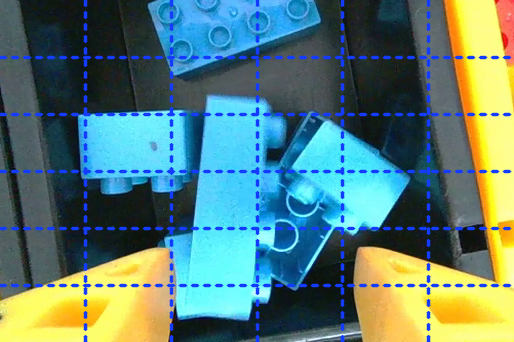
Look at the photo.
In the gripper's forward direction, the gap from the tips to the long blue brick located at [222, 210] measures 3 centimetres.
